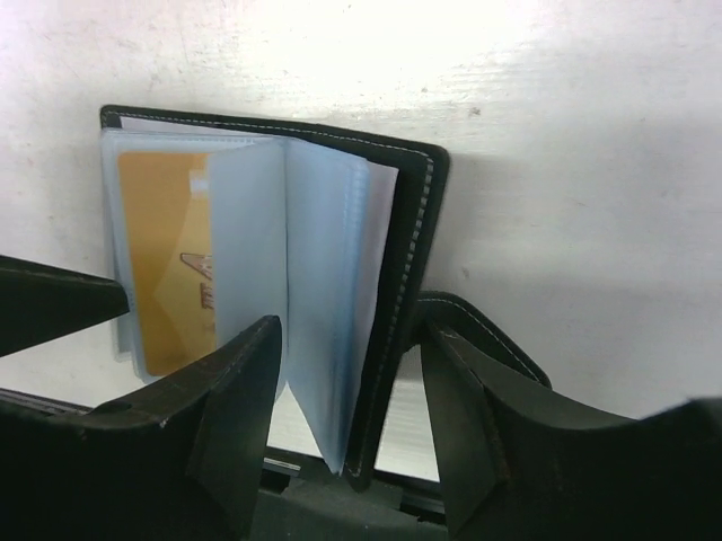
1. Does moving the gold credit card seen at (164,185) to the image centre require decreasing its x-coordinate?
no
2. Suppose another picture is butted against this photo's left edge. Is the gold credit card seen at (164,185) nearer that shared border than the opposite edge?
yes
